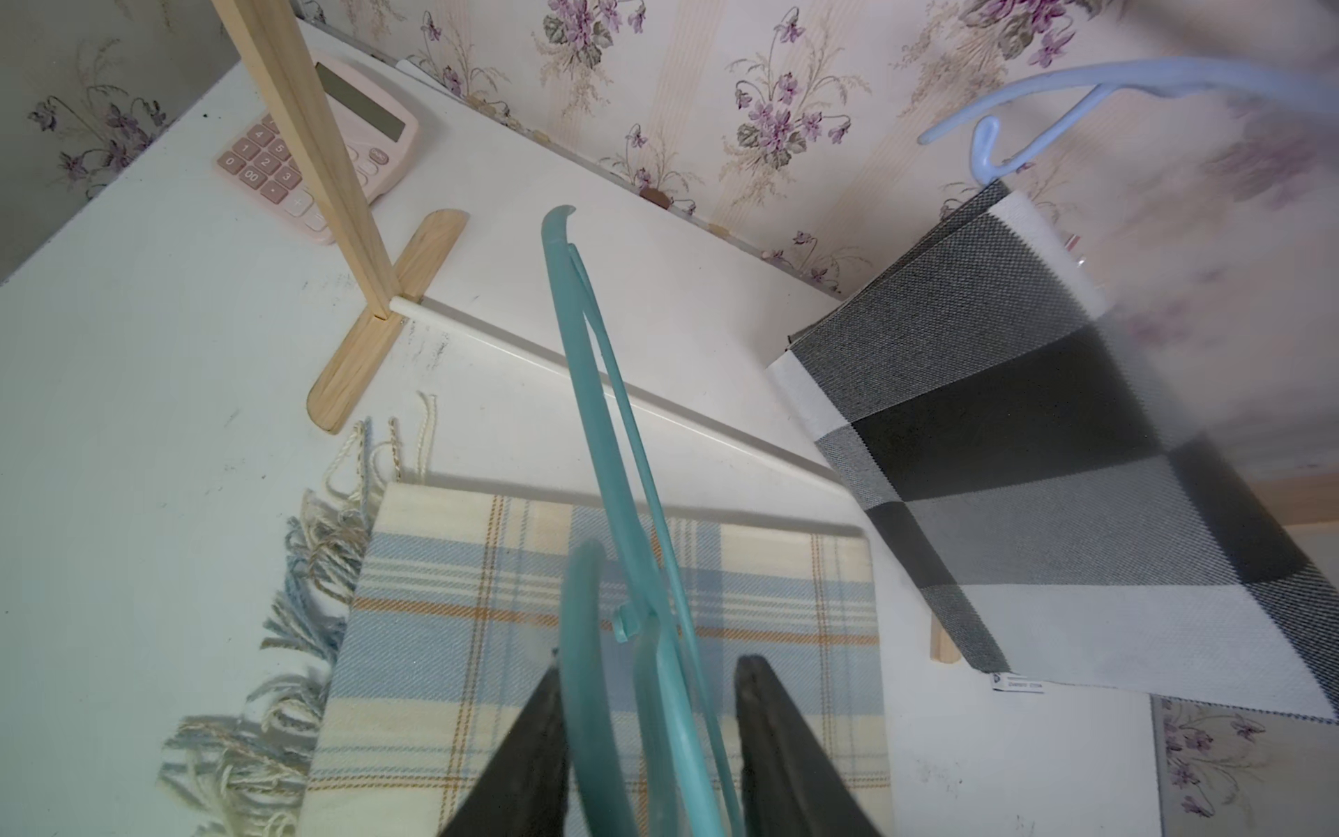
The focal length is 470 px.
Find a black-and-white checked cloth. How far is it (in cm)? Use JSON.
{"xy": [1099, 562], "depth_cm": 27.6}
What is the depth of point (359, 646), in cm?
33.0
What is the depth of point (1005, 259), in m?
0.25
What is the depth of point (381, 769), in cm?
31.7
